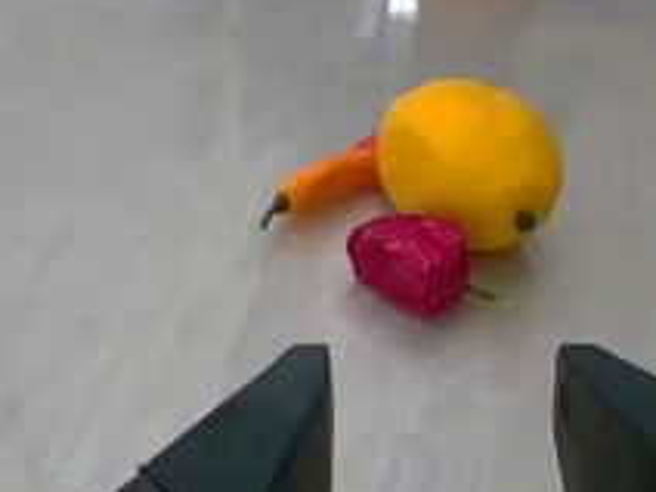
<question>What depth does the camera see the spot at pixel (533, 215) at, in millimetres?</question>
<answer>Depth: 301 millimetres.</answer>
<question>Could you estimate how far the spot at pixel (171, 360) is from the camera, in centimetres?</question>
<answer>Depth: 28.1 centimetres.</answer>
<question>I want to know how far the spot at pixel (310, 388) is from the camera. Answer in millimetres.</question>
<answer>It's 93 millimetres away.</answer>
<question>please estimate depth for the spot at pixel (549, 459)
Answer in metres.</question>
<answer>I'd say 0.257 metres.</answer>
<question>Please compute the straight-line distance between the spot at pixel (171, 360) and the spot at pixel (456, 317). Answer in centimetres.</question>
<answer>About 8.4 centimetres.</answer>
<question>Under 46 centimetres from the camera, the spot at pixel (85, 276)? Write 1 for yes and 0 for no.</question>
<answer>1</answer>
